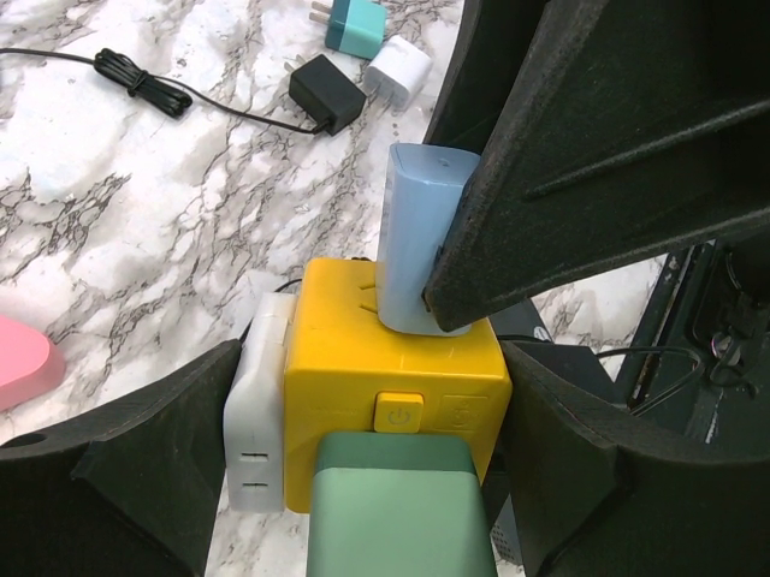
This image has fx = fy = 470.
Would a finger opening of 0.1 meters be wide enough for the white adapter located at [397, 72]? Answer: Yep
Tell me whether the white adapter needs to go down or up in the image to reach the pink power strip. Answer: Down
Against the pink power strip, is the teal plug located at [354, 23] nearer to or farther from the camera? Reply closer or farther. Answer: Farther
Which direction on screen, down or up, brings the pink power strip to the teal plug? Answer: Up
Would carrying the pink power strip to the white adapter move it farther from the camera or closer to the camera? Answer: Farther
Direction check: does moving the teal plug to the pink power strip mean going left or right in the image? Answer: Left
Pretend the robot grabs the pink power strip and brings it to the white adapter. Does the gripper carry it left or right in the frame? Answer: Right
